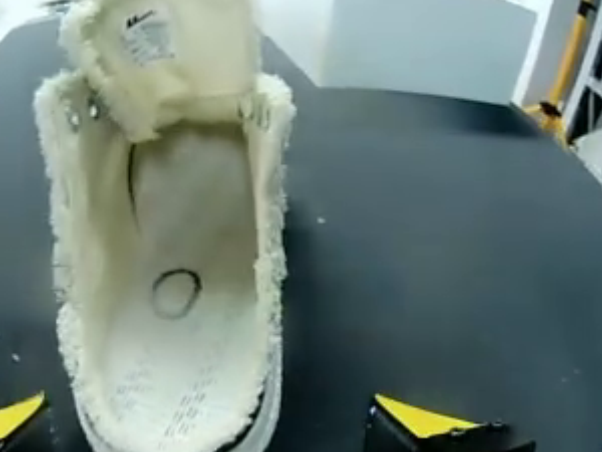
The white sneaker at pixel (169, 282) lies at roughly 0.190 m from the camera.
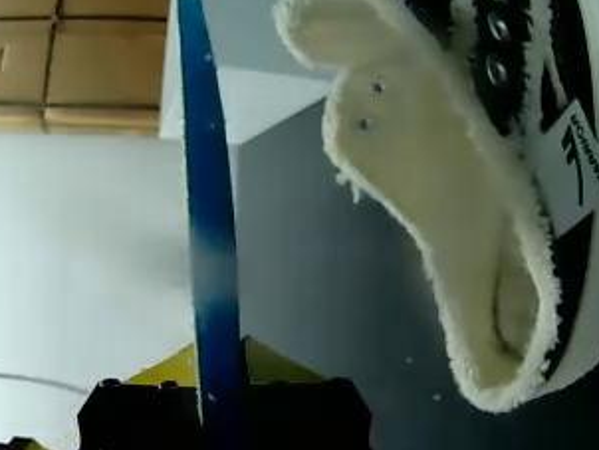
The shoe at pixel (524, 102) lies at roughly 0.108 m from the camera.
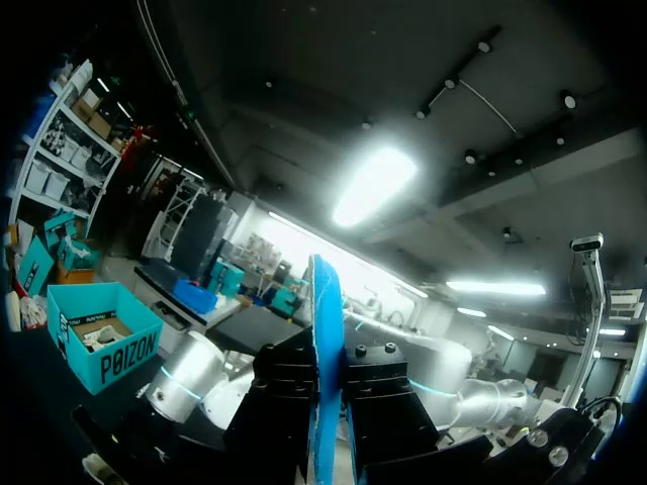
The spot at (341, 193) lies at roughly 4.378 m from the camera.
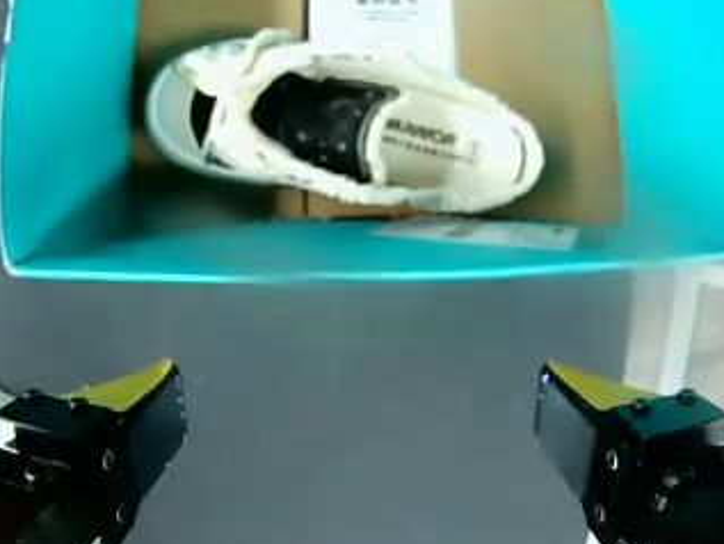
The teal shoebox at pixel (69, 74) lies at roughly 0.240 m from the camera.
